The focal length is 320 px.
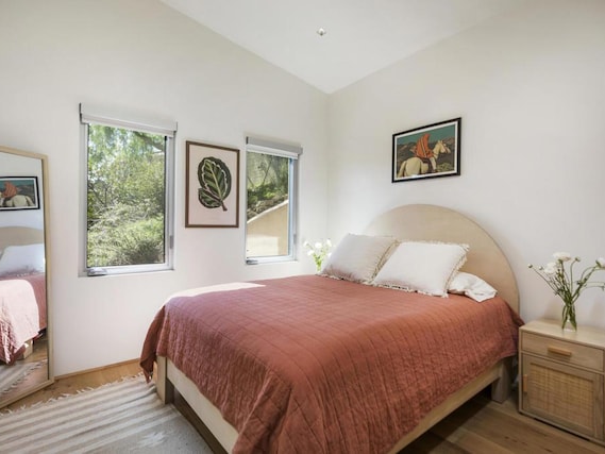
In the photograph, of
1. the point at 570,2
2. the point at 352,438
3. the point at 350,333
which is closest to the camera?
the point at 352,438

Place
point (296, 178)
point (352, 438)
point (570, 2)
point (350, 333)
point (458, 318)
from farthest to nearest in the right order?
point (296, 178)
point (570, 2)
point (458, 318)
point (350, 333)
point (352, 438)

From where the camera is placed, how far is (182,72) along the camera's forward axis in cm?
288

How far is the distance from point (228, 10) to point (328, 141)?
1805 millimetres

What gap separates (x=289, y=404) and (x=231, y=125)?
2.76 metres

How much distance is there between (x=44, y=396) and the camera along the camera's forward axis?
2076 millimetres

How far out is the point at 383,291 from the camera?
2254 mm

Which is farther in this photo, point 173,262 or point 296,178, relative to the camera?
point 296,178

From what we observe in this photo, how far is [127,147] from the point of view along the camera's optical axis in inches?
106

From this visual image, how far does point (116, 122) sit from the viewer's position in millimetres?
2532

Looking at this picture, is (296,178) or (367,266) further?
(296,178)

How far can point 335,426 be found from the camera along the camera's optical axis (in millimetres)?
1095

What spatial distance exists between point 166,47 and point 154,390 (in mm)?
2775

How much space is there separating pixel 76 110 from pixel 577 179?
3542mm

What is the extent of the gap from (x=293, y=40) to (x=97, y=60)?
1702mm

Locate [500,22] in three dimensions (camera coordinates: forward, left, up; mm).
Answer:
(2530, -1503, 1558)

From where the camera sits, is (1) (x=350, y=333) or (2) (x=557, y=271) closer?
(1) (x=350, y=333)

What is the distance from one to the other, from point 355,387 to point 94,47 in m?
2.95

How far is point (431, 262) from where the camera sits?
234cm

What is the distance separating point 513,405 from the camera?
2.14m

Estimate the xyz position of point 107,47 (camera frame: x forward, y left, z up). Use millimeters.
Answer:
(2494, 1545, 1424)

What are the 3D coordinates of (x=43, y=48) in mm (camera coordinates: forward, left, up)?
(2232, 1859, 1279)

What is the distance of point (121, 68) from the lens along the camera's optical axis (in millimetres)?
2552
